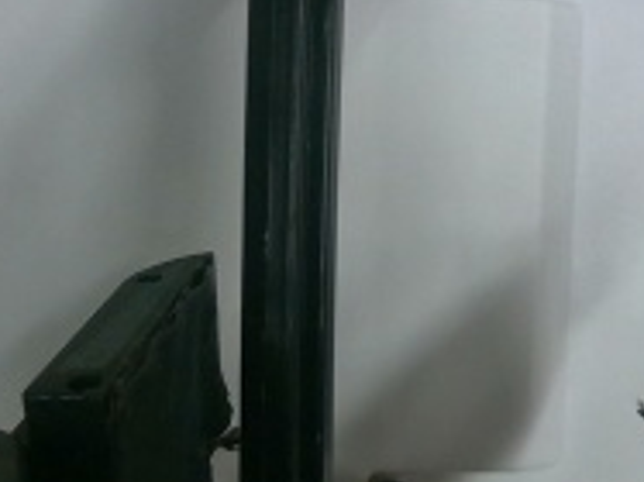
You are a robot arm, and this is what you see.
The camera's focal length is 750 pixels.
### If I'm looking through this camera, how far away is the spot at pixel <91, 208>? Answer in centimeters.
11.6 cm.

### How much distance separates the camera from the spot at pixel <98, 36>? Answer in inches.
5.1 in.

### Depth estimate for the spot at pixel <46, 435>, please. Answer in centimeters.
6.9 cm.

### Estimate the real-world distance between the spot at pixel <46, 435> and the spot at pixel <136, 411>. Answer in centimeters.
0.8 cm.

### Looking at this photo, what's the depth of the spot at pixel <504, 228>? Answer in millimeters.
133 mm.

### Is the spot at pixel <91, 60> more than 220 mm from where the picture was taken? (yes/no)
No.

